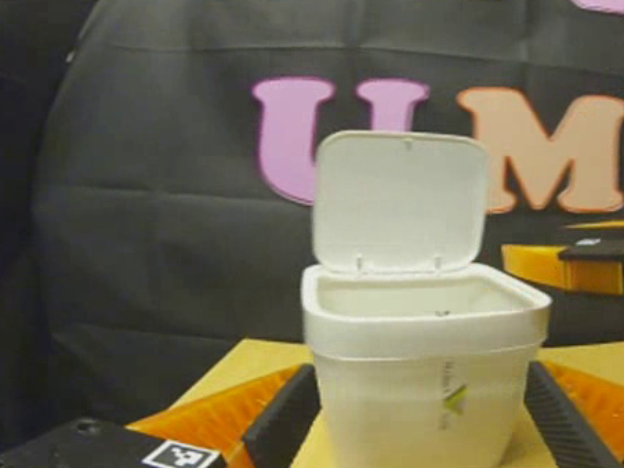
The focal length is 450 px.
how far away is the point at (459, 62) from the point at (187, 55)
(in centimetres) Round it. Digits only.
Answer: 54
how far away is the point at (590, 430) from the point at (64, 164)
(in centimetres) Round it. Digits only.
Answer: 101
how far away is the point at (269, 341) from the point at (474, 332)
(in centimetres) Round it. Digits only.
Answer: 59
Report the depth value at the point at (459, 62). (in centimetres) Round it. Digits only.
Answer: 71
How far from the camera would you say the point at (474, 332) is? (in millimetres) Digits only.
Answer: 313
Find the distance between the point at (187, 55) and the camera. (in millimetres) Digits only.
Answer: 797
